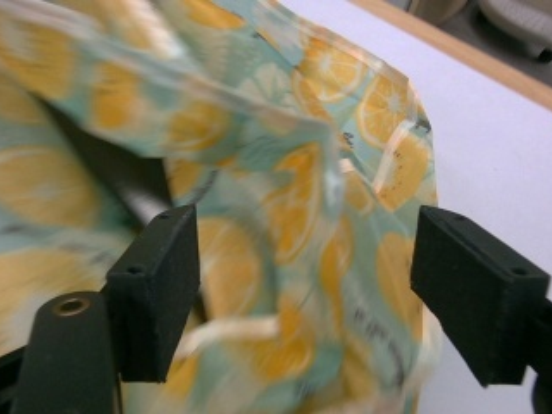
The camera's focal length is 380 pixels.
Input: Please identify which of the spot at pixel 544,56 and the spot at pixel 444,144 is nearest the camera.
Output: the spot at pixel 444,144
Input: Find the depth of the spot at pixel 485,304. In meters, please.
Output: about 0.071 m
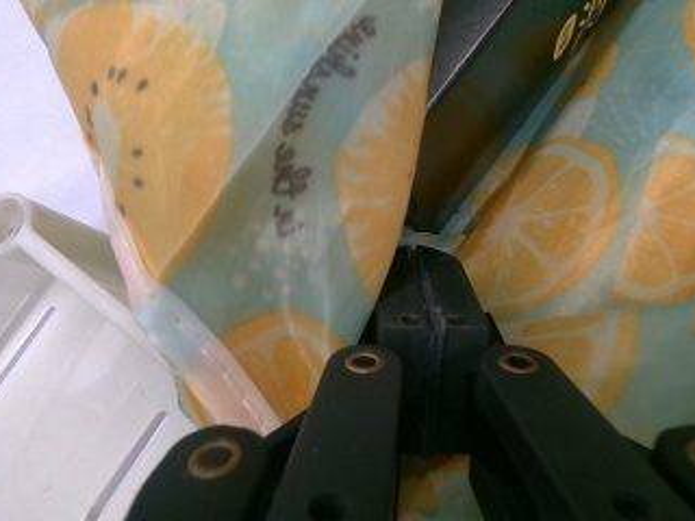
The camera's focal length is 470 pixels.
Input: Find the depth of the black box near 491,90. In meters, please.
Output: about 0.108 m
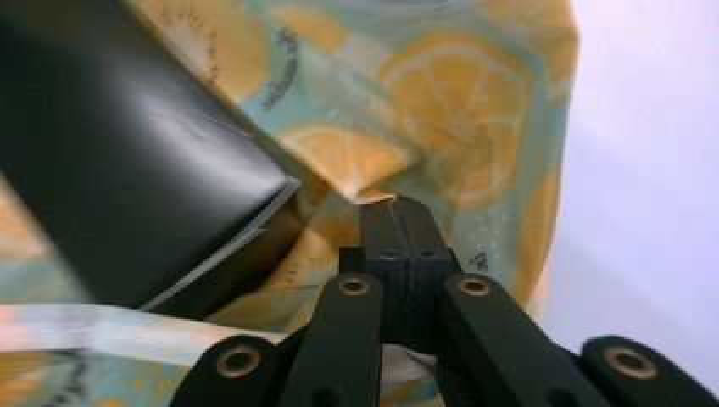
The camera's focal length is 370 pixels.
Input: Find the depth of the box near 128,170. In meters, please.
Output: about 0.084 m
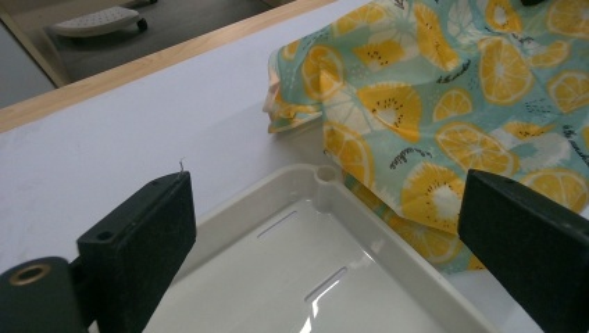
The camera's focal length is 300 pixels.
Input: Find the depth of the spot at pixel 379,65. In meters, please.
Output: about 0.208 m
